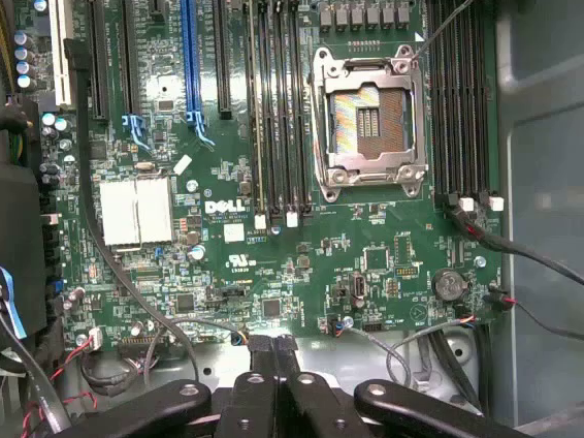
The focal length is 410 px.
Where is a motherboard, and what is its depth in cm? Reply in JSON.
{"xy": [282, 156], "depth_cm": 27.6}
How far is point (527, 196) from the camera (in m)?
0.261
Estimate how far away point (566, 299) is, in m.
0.234
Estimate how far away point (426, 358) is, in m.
0.287
